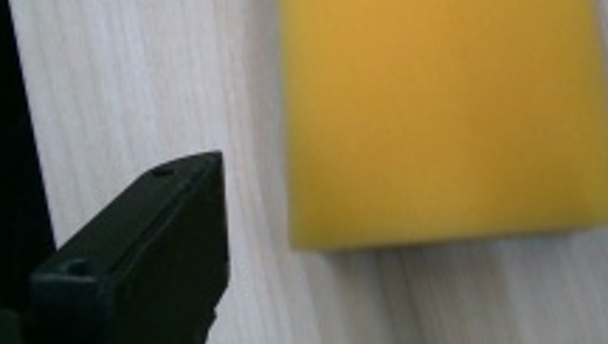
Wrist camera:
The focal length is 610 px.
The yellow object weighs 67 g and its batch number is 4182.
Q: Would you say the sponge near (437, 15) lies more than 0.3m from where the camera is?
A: no
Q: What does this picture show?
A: It shows a yellow block-like object on a pale wood-grain surface, with a black gripper finger nearby.
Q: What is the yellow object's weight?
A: 67 g
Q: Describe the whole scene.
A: A smooth yellow block-like object sits on a pale surface with a wood grain, running out of the top of the view. A black gripper finger reaches in from the lower left. The far left edge of the picture is dark.
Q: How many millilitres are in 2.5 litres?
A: There are 2,500 millilitres in 2.5 litres.
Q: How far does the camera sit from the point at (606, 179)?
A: about 0.125m
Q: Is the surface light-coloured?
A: Yes, the surface is a pale wood-grain colour.
